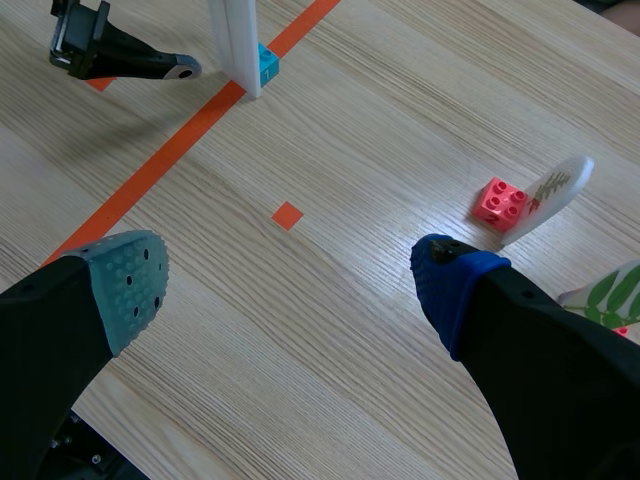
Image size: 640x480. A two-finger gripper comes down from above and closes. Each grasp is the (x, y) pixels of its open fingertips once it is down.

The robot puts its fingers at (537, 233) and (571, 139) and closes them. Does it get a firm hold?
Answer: Yes

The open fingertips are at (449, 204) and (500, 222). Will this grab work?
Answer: No

